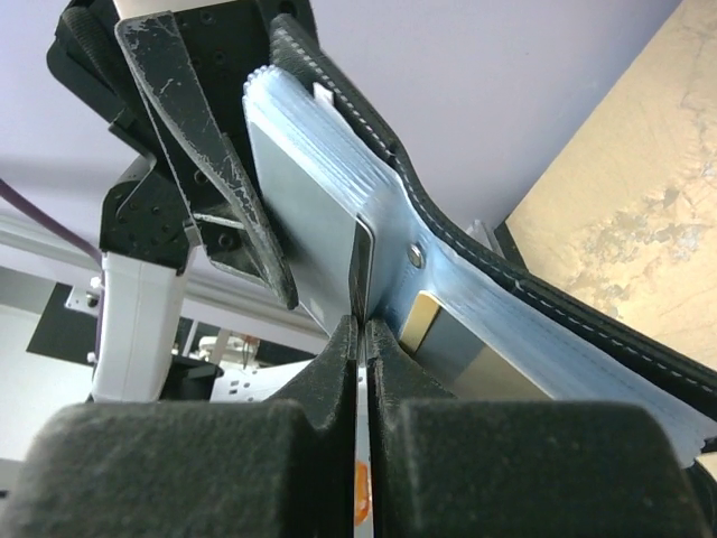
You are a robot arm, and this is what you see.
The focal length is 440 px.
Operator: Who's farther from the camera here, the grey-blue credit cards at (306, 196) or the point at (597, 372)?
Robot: the grey-blue credit cards at (306, 196)
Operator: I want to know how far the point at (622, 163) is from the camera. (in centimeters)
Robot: 46.2cm
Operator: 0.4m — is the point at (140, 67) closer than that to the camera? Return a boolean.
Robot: true
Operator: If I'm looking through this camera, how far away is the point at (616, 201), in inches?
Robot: 17.8in
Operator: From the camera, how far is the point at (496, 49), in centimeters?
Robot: 52.1cm
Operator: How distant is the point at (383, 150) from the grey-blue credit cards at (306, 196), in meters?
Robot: 0.030m
